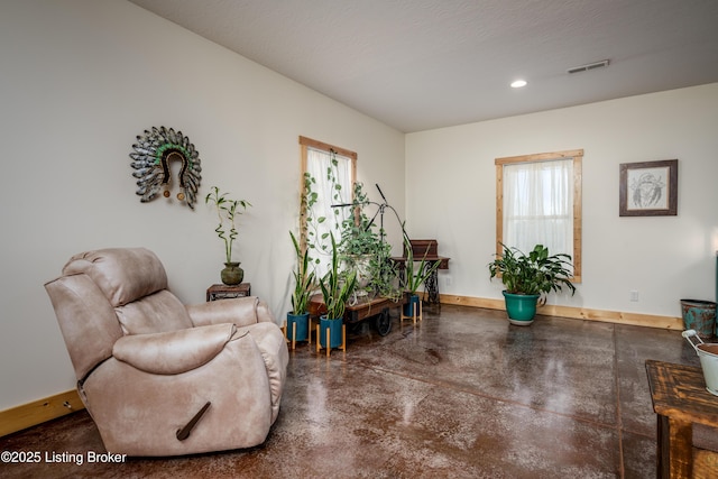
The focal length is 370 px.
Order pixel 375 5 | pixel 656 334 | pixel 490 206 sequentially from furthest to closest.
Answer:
1. pixel 490 206
2. pixel 656 334
3. pixel 375 5

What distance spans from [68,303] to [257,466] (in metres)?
1.17

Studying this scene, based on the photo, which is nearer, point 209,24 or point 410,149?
point 209,24

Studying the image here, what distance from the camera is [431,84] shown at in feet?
13.8

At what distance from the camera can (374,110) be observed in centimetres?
515

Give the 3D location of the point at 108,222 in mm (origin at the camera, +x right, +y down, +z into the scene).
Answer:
(-1765, -118, 2572)

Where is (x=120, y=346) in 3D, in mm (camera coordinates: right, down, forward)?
(-1136, 508, 1740)

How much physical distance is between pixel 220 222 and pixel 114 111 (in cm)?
116

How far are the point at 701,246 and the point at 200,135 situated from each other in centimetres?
559

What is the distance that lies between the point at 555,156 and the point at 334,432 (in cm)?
470

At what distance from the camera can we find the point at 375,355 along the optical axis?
3424 millimetres

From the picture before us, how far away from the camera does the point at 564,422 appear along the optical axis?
7.20ft

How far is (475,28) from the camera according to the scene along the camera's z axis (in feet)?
9.91

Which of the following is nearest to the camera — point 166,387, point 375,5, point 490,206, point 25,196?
point 166,387

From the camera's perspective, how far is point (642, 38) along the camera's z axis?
3168 millimetres

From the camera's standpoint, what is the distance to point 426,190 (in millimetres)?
6156

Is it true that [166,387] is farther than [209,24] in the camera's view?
No

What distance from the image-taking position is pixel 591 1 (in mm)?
2664

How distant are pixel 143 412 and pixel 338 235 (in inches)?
125

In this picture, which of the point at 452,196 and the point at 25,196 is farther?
the point at 452,196

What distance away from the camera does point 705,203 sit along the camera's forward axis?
4242mm

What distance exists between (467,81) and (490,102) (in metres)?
0.86

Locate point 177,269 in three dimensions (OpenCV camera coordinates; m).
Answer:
(-1.48, 0.25, 2.99)
